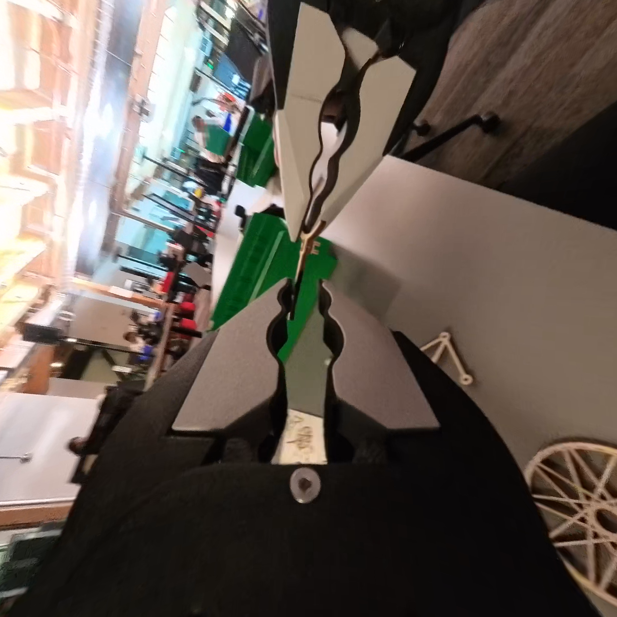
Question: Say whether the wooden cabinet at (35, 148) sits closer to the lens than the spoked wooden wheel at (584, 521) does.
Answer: no

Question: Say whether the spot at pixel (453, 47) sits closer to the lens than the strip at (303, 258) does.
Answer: no

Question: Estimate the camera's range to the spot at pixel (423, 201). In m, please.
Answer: 0.28

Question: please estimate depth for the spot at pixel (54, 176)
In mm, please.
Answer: 4329

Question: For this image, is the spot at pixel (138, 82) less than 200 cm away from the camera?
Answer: no

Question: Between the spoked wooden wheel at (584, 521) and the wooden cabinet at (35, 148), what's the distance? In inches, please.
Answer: 256

